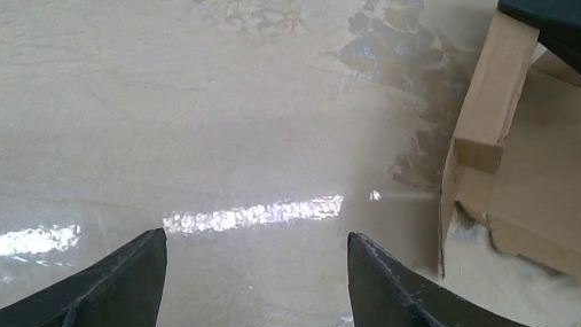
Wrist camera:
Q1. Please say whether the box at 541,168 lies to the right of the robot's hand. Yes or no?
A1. Yes.

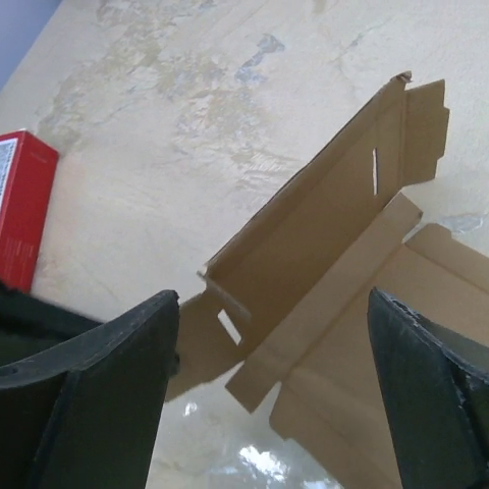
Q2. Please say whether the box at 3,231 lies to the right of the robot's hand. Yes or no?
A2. No.

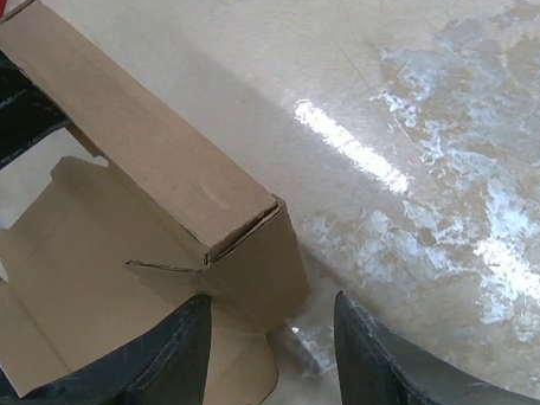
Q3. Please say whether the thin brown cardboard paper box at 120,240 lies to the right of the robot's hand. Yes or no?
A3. No.

